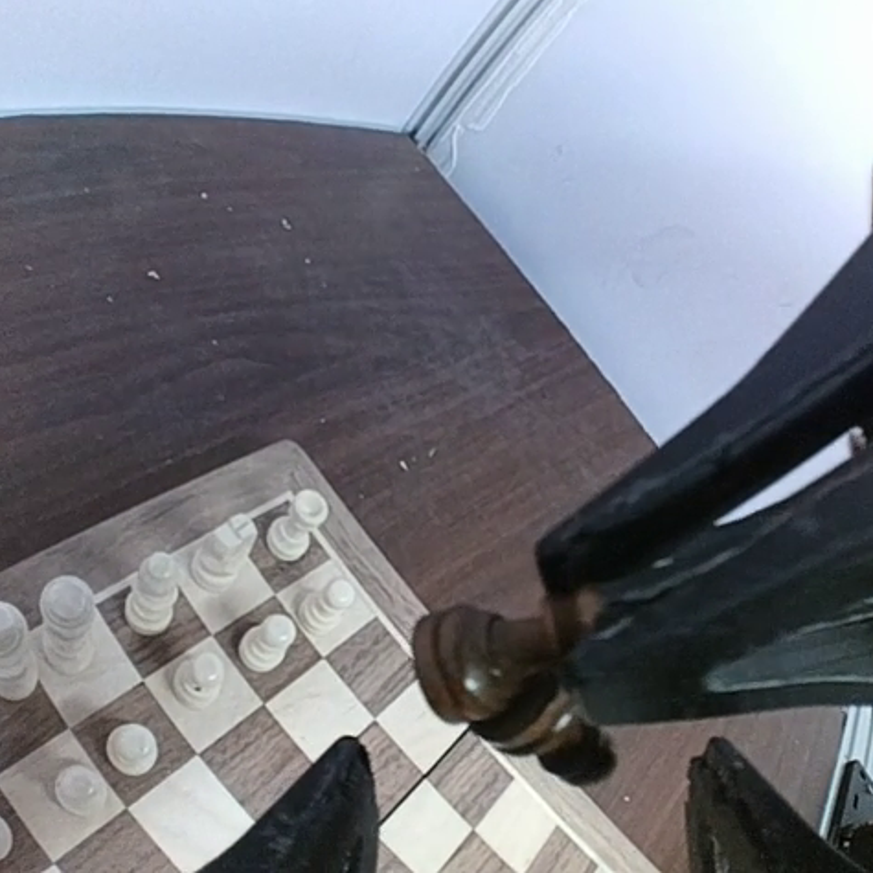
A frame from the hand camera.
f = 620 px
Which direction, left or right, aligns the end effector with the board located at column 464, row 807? left
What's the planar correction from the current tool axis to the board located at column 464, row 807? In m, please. 0.03 left, 0.12 down
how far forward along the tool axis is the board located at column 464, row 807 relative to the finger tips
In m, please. 0.07
